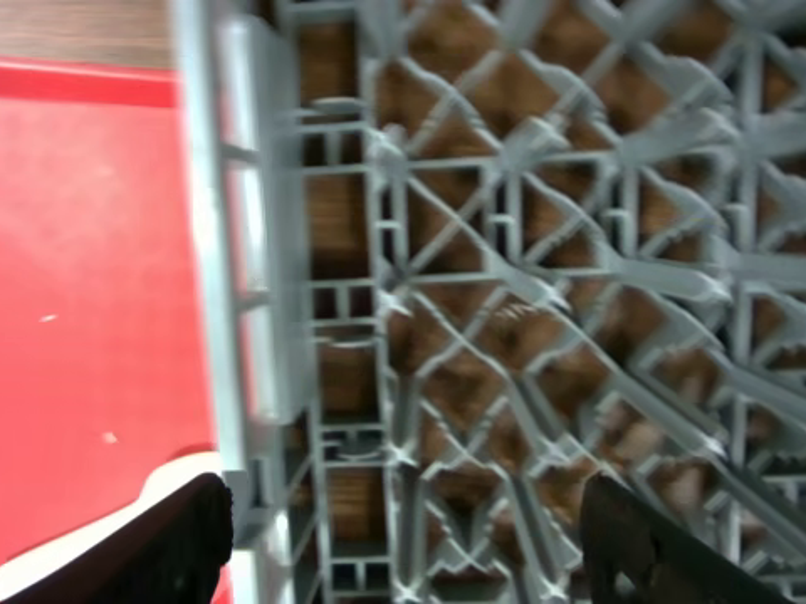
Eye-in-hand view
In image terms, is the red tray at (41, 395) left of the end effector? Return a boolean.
True
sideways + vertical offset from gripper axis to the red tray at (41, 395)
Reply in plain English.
To center the red tray at (41, 395) on the tool axis, the gripper moves 19.4cm to the left and 9.4cm down.
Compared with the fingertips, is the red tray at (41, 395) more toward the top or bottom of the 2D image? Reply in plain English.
The red tray at (41, 395) is closer to the top edge than the fingertips.
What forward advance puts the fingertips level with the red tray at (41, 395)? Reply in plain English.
Only counting the approach direction, the red tray at (41, 395) is forward of the fingertip plane by 16.7cm.
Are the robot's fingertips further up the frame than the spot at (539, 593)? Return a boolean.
True.
